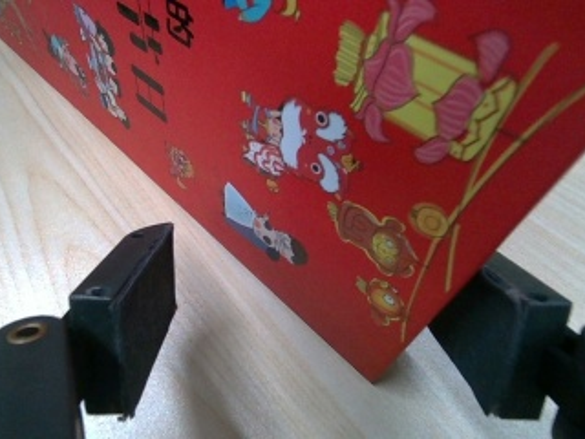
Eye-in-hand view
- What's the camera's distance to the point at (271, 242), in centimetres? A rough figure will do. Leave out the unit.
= 10
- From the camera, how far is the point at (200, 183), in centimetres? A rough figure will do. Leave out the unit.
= 11
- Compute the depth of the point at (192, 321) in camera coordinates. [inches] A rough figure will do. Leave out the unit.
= 5
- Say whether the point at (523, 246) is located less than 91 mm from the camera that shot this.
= No.
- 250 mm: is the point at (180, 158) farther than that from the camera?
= No.
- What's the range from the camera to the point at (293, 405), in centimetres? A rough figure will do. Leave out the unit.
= 11
